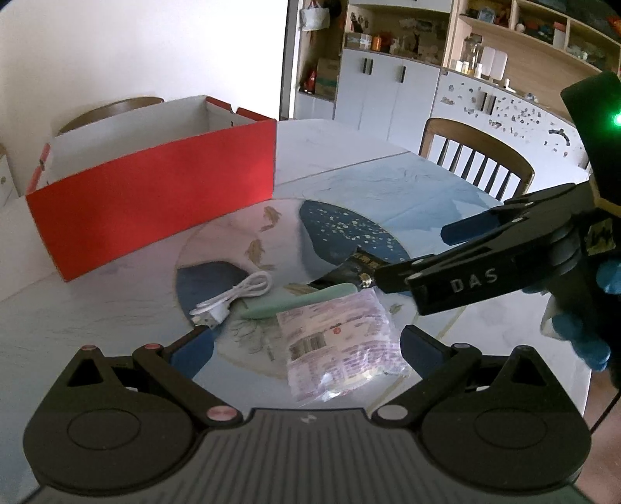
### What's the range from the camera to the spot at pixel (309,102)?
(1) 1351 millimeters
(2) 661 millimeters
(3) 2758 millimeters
3

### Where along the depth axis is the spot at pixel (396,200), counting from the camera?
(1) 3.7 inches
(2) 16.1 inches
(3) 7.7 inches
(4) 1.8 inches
2

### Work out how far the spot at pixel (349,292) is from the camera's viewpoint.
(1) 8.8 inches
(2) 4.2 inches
1

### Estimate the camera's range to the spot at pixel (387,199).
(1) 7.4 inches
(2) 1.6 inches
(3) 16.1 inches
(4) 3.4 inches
3

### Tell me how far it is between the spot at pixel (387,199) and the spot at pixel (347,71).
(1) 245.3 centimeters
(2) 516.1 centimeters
1

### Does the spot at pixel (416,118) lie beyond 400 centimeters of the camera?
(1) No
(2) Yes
1

